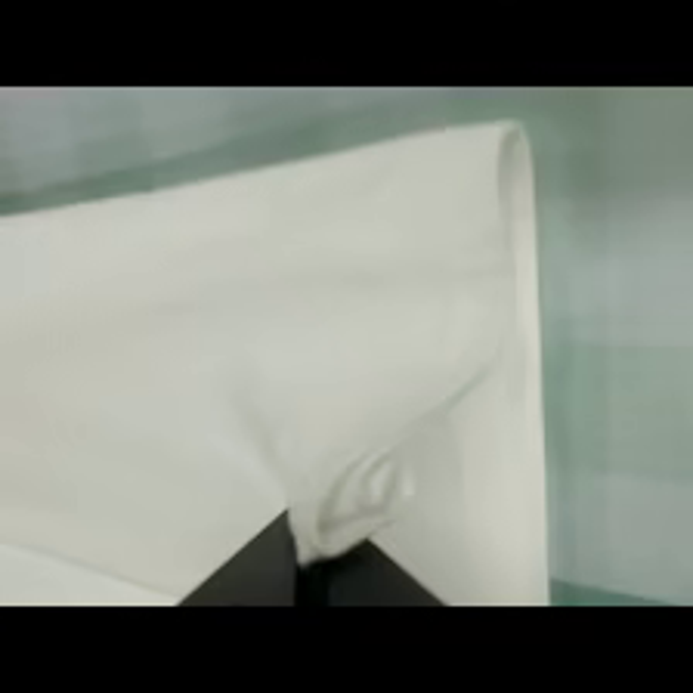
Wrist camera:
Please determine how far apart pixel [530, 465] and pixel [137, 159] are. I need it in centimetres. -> 18.8 centimetres
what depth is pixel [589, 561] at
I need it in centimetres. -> 23.3 centimetres
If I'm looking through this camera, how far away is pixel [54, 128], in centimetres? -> 29.9 centimetres
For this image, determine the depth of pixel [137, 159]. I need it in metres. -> 0.281 metres
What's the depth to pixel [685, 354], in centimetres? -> 19.6 centimetres
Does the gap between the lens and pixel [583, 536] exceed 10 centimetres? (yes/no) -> yes
